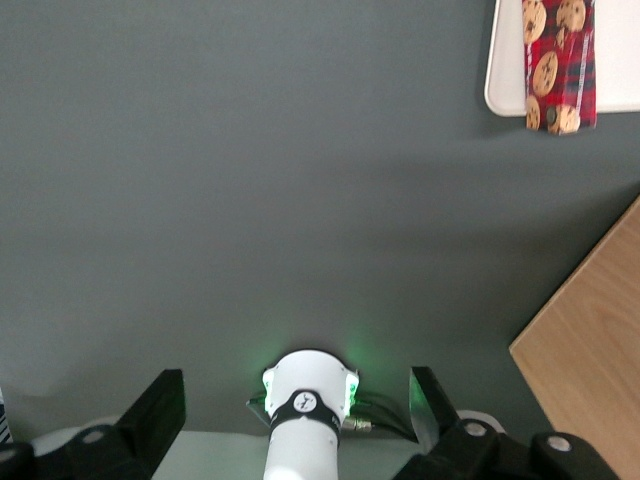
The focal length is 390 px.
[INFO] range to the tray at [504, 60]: 49.3 cm
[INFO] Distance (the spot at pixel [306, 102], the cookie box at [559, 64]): 30.9 cm
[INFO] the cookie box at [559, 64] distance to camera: 44.9 cm
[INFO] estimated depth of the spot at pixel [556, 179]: 56.2 cm
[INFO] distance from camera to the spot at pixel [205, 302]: 69.7 cm
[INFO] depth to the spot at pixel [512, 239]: 61.1 cm
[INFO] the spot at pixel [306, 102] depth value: 53.0 cm
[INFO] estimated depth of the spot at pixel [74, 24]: 49.8 cm
